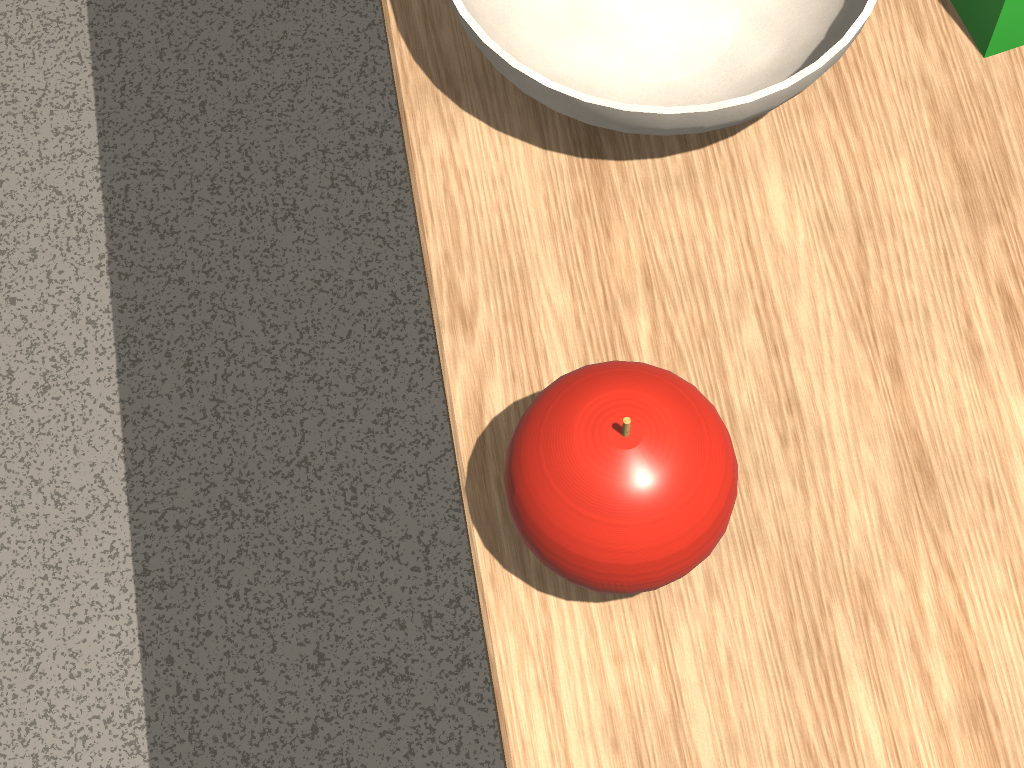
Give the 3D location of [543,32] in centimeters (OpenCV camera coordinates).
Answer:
(1.3, -14.1, 76.8)

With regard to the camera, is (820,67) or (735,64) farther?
(735,64)

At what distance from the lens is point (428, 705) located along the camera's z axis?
1.60m

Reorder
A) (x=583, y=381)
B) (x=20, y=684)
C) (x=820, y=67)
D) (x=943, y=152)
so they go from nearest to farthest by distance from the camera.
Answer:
(x=583, y=381)
(x=820, y=67)
(x=943, y=152)
(x=20, y=684)

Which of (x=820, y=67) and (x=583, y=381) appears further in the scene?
(x=820, y=67)

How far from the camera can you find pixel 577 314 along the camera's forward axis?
720mm

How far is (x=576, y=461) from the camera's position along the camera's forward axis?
0.62 metres

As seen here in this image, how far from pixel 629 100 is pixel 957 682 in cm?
25.8

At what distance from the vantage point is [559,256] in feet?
2.40

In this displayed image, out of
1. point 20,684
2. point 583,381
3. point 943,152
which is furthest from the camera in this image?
point 20,684

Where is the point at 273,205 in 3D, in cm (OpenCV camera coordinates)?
(-22.6, -16.9, 181.4)

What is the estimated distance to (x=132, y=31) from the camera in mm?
1901

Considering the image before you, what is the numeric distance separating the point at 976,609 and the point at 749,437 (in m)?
0.10

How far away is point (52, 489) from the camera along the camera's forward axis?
169.0cm

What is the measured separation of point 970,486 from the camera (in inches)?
27.14

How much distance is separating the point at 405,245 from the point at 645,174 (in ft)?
3.48

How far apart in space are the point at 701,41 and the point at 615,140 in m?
0.06

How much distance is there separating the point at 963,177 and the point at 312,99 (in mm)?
1195

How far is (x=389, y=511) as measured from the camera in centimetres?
167.9

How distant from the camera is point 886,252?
731 mm

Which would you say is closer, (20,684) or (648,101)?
(648,101)

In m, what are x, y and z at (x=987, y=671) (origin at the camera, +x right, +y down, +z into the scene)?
(0.164, 0.099, 0.660)

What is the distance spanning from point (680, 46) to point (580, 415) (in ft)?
0.69
